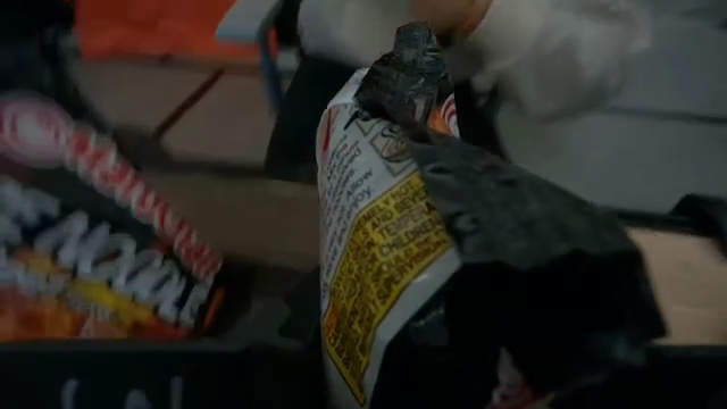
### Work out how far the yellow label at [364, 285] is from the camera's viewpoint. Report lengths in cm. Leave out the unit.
6.3

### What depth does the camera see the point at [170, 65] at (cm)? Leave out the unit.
203.6

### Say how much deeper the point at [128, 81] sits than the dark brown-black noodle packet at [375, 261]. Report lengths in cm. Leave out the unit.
183.8

